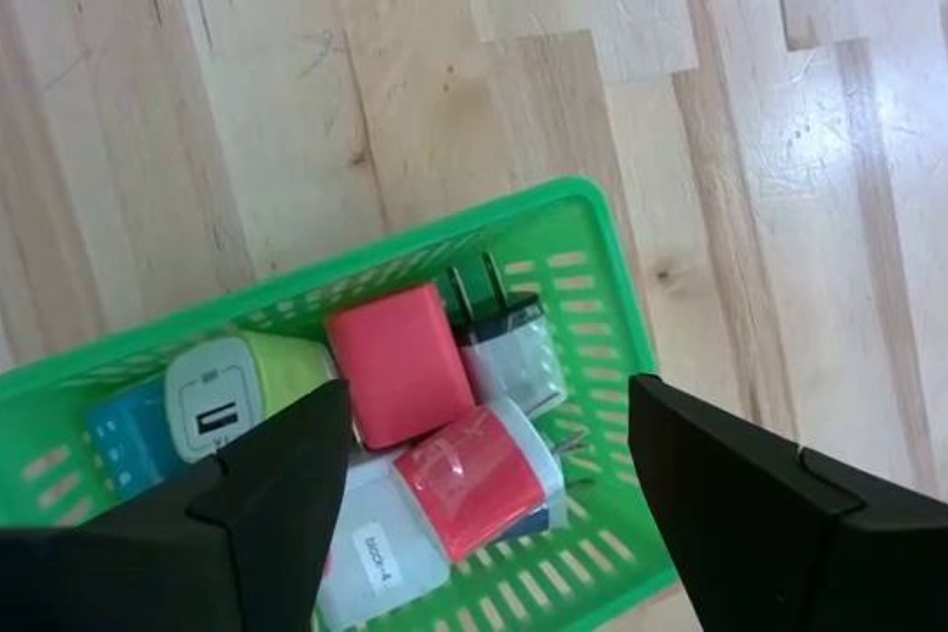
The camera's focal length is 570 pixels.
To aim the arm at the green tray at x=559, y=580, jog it 25 millimetres right and 90 millimetres down.
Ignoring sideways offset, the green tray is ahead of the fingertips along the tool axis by 46 millimetres.
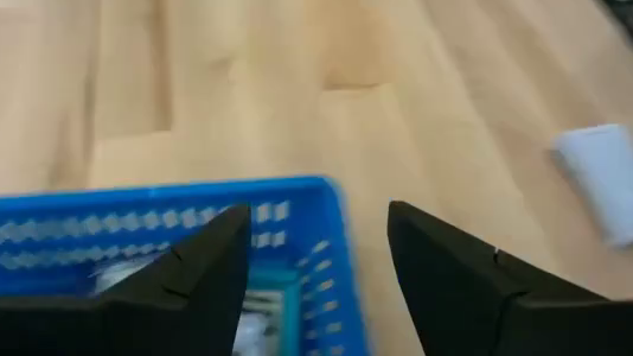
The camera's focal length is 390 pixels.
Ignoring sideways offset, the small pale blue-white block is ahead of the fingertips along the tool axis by 90 millimetres.
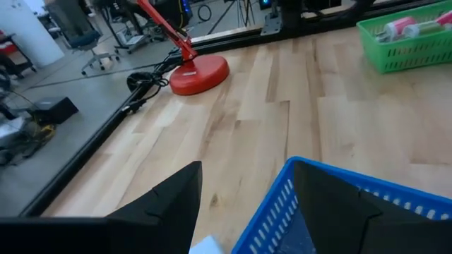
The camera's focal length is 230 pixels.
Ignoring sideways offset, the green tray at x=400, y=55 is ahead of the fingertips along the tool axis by 268 millimetres.
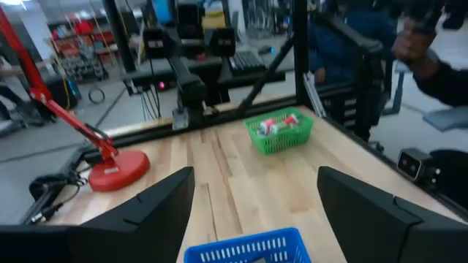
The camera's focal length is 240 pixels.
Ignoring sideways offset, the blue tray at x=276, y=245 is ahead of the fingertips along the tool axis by 152 millimetres.
